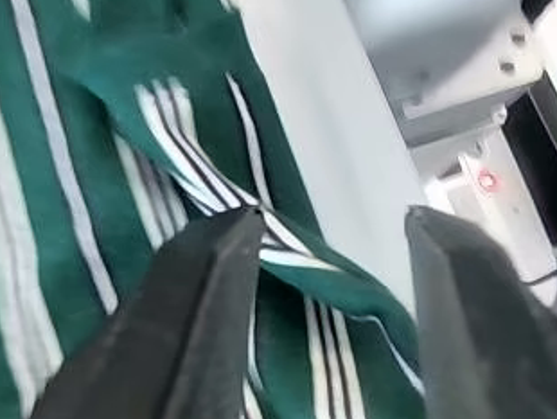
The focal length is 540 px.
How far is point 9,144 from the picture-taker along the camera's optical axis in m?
0.16

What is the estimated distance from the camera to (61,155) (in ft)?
0.53

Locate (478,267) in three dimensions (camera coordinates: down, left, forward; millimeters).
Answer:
(8, -28, 74)

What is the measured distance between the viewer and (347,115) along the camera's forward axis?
172 millimetres

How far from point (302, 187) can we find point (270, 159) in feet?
0.04

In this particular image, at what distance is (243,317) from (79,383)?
0.03 metres

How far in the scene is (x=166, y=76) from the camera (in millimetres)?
159

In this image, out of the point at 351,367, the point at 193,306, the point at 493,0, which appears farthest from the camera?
the point at 493,0

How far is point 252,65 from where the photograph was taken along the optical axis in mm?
171

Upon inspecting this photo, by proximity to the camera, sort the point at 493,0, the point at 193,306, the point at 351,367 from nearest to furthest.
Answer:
the point at 193,306 → the point at 351,367 → the point at 493,0

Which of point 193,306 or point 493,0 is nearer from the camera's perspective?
point 193,306

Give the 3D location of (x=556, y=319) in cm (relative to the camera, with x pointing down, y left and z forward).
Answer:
(1.4, -3.5, 6.7)

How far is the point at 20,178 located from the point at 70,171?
0.044 ft

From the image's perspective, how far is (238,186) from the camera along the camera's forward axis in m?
0.16

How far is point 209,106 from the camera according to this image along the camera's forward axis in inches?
6.38

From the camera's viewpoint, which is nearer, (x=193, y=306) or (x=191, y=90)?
(x=193, y=306)

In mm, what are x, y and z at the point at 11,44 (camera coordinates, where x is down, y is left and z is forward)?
(-50, 80, 167)

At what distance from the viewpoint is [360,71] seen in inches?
6.91

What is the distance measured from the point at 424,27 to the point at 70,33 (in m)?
0.13

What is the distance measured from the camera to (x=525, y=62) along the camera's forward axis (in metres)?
0.32

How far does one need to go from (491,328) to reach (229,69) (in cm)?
12.5

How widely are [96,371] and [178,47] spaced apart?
0.12 meters

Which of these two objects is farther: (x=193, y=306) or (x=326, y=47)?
(x=326, y=47)
